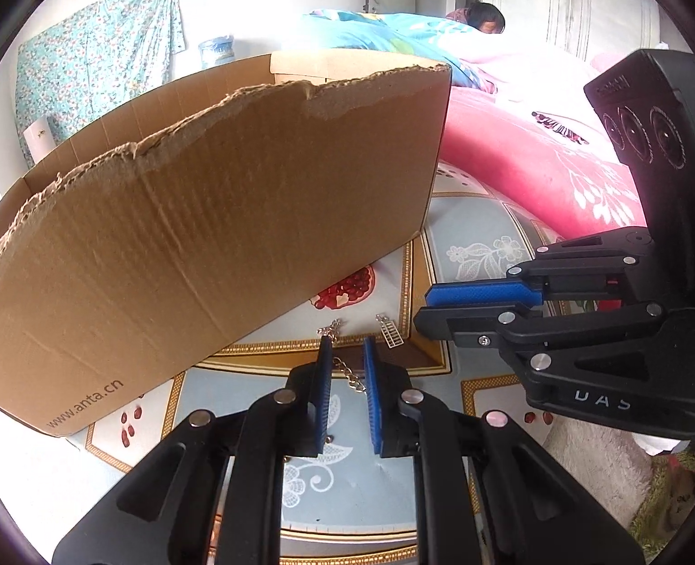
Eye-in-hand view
i need the depth for the cardboard box seen at x=212, y=239
No need to be exact.
That's 3 in.
i need the depth for the small ladder-shaped charm seen at x=388, y=335
No need to be exact.
That's 5 in.
i need the depth for the table seen at x=482, y=243
No need to be exact.
That's 7 in.
i need the depth for point x=168, y=396
No need to be exact.
That's 4 in.
i need the depth for point x=251, y=167
No need to be exact.
That's 3 in.
i need the depth for point x=185, y=251
No need to be exact.
That's 3 in.
In this picture, how far from the camera is point x=421, y=110? No need to be exact.
About 4 in.
How much further from the camera does point x=413, y=215 appear to be than point x=312, y=486? No need to be exact.
Roughly 3 in farther from the camera.
